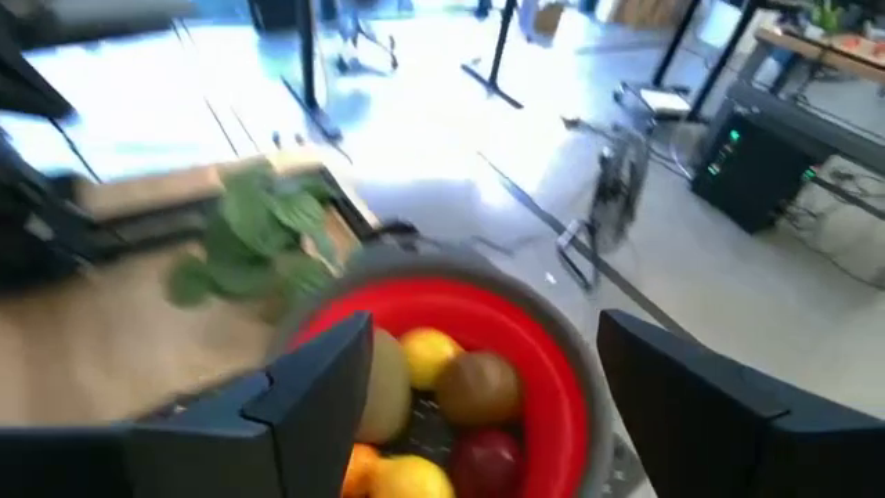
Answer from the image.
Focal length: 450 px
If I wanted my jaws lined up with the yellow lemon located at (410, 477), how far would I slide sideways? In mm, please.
Left 33 mm.
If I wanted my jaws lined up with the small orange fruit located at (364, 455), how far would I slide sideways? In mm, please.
Left 59 mm.
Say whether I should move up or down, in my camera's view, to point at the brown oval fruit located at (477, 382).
Down.
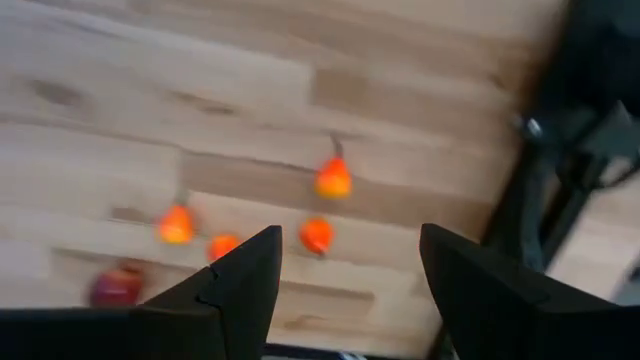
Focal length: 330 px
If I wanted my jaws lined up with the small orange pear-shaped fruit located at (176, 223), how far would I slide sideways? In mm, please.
Left 145 mm.
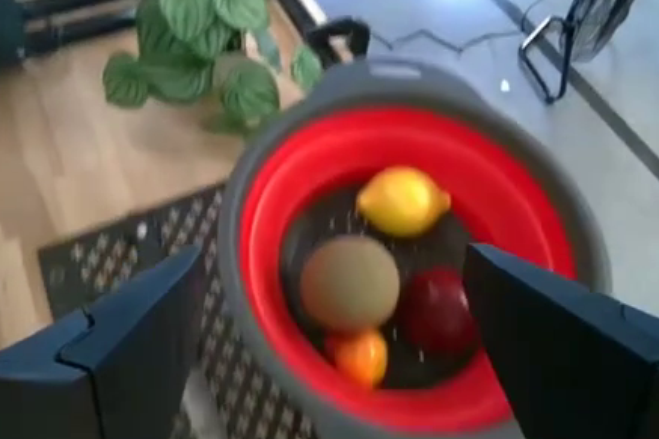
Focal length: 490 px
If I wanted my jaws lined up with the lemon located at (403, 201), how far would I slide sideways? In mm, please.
Right 54 mm.
